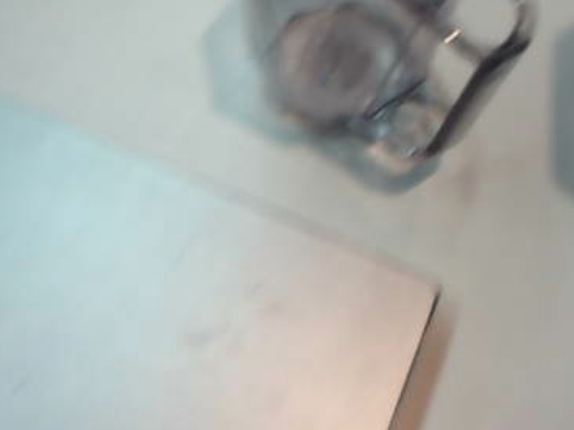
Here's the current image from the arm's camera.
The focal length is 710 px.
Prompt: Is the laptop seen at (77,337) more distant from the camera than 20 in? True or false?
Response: false

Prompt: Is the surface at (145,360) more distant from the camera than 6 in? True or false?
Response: true

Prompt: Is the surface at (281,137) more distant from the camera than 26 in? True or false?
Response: false

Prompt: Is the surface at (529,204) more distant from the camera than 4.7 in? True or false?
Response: true

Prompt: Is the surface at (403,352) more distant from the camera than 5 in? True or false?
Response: true

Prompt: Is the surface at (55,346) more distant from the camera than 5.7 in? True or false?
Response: true

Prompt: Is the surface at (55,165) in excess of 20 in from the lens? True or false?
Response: false

